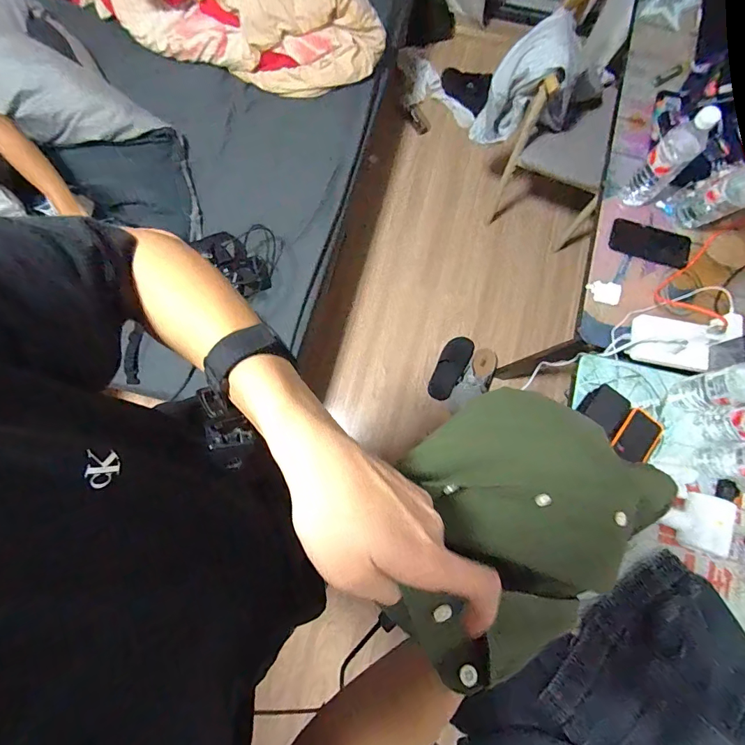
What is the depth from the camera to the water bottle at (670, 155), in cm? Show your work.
Edges: (623, 203), (718, 108)
Real size across the line of sight: about 26.1 cm
Apparent size = sqrt((718 - 623)^2 + (203 - 108)^2) = 134 px
Focal length: about 420 px
Depth = focal length * real size / apparent size = 420 * 26.1 / 134 = 81.8 cm
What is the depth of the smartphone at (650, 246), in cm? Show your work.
Edges: (610, 232), (690, 254)
Real size across the line of sight: about 17.6 cm
Apparent size = sqrt((690 - 610)^2 + (254 - 232)^2) = 83 px
Depth = focal length * real size / apparent size = 420 * 17.6 / 83 = 89.1 cm
